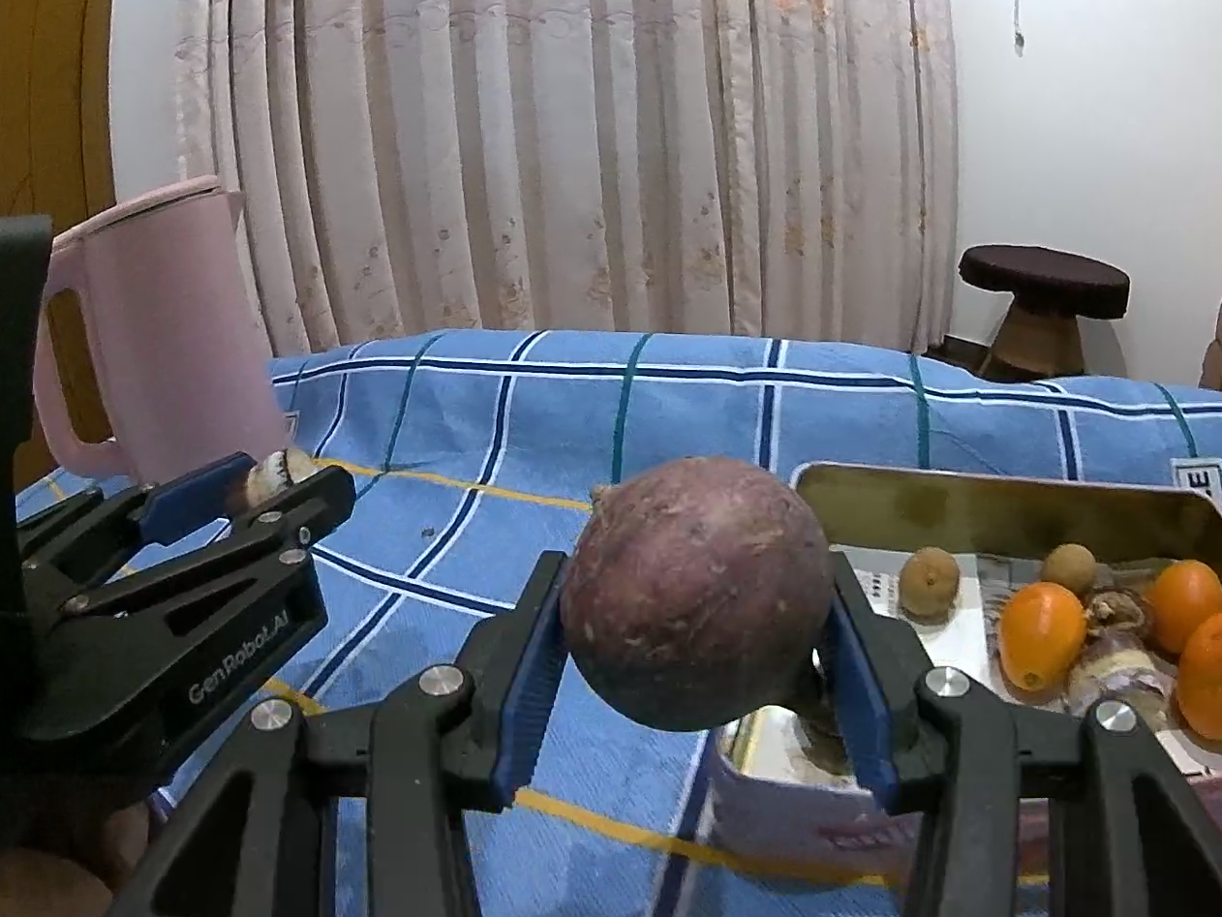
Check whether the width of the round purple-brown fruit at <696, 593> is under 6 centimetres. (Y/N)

Y

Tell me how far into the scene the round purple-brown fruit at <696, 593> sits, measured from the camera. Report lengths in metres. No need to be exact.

0.08 metres

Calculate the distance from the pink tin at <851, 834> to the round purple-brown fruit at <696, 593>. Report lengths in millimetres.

93 millimetres

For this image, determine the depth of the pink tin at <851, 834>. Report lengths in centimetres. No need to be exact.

11 centimetres

